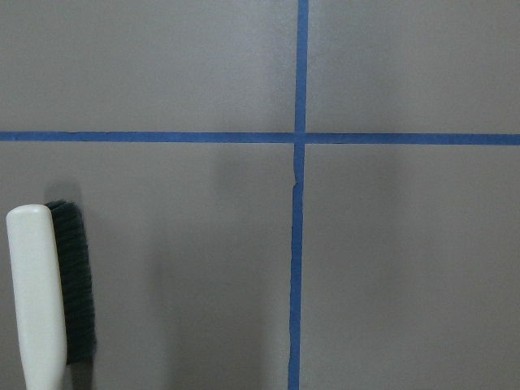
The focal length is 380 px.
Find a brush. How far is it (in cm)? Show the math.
Location: (47, 239)
Edge pixels: (15, 299), (91, 291)
Size in the image = √((91 - 15)² + (299 - 291)²) = 76 px
Actual size ≈ 6.5 cm
Distance = focal length × actual size / size in the image = 380 × 6.5 / 76 = 32.5 cm
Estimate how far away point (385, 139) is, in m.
0.344
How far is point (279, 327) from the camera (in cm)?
34.0
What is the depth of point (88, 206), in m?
0.366
